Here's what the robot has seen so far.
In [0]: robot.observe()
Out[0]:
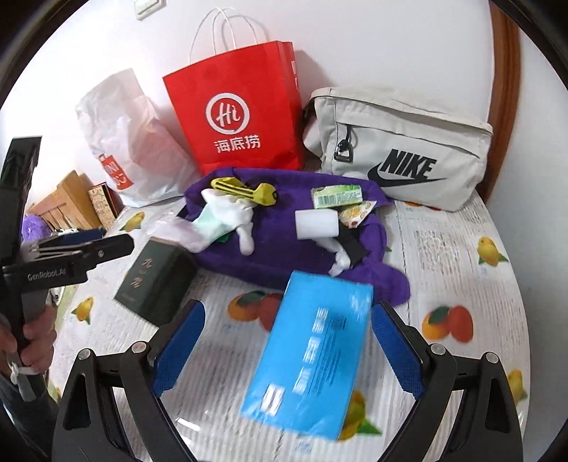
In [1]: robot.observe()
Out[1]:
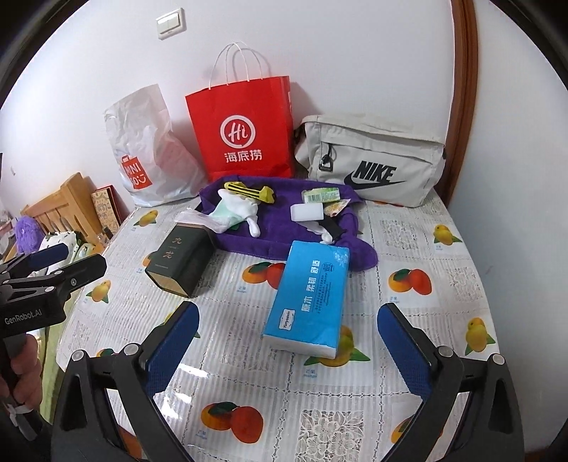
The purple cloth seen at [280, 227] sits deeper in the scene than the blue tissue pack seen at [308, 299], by 17.4 cm.
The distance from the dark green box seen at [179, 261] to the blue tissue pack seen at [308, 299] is 21.0 cm.
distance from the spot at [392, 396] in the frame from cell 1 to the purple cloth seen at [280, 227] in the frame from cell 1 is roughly 35.7 cm
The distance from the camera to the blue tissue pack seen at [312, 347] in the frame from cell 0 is 17.2 cm.
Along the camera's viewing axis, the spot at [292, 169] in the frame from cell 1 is 53.6 cm out.
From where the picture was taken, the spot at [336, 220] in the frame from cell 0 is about 26.5 cm away.
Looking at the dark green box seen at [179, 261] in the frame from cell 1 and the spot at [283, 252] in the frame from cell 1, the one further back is the spot at [283, 252] in the frame from cell 1.
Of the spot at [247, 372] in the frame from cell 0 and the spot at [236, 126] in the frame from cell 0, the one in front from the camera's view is the spot at [247, 372] in the frame from cell 0.
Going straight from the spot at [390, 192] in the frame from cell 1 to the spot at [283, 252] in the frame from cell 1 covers 28.5 cm.
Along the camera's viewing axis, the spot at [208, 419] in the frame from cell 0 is 17.6 cm out.
